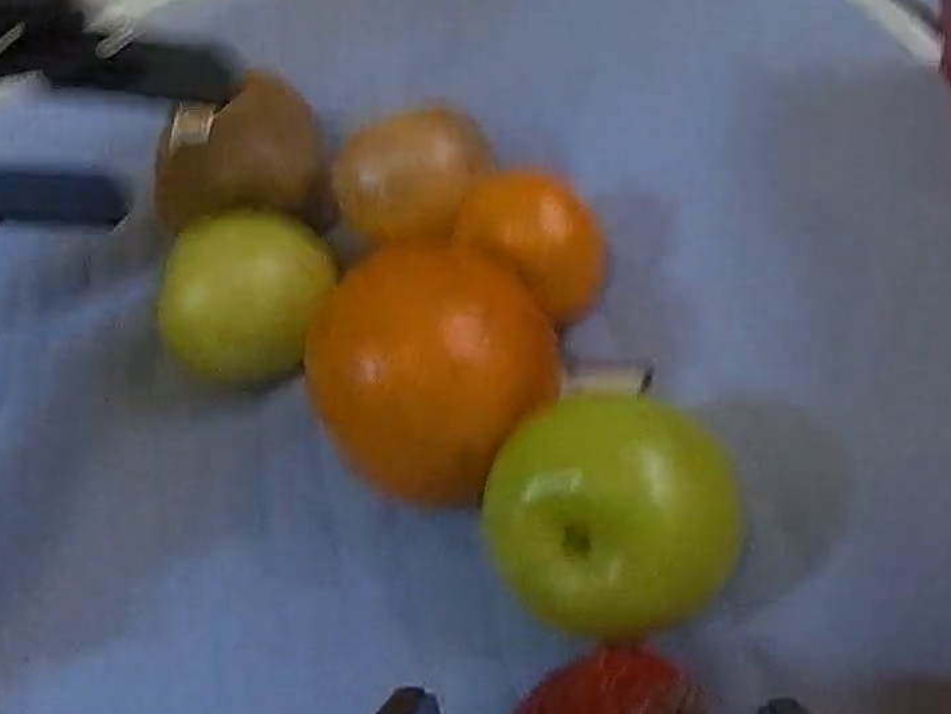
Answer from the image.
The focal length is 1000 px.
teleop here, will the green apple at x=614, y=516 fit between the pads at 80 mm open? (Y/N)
Y
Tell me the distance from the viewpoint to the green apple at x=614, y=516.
Maybe 0.174 m.
